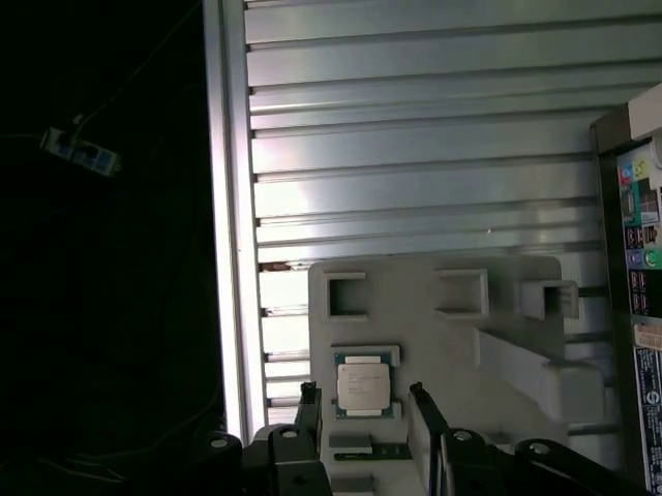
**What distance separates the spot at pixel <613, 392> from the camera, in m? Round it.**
0.35 meters

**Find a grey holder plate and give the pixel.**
<446, 331>

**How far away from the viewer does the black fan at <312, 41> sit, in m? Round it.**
no black fan in view

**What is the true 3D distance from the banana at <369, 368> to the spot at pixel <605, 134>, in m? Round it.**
banana not found

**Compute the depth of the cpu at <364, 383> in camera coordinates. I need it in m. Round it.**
0.34 meters

